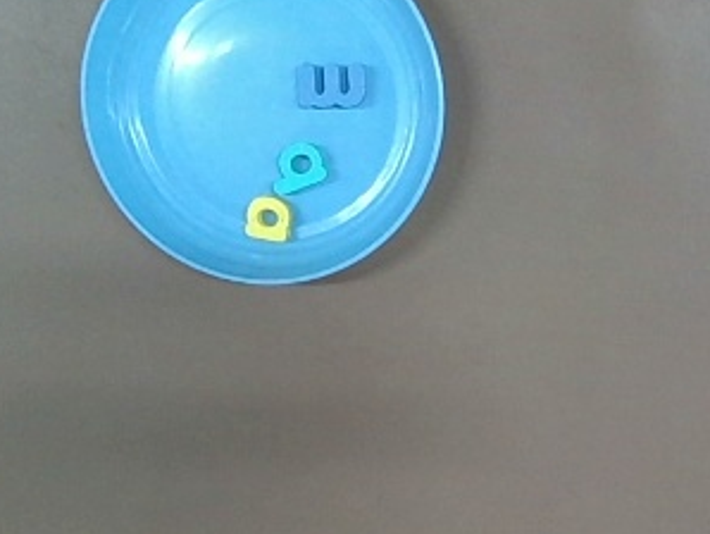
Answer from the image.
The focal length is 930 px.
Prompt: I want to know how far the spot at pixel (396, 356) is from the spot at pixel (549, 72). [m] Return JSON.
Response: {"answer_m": 0.186}

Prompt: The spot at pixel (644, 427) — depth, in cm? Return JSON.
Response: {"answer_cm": 52.7}

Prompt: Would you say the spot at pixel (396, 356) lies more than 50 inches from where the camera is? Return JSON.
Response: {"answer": false}

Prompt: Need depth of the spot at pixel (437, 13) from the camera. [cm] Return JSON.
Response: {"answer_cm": 51.2}

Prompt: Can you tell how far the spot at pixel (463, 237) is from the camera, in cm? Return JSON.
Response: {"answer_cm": 52.9}

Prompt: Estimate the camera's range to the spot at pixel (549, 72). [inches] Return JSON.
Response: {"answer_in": 19.9}

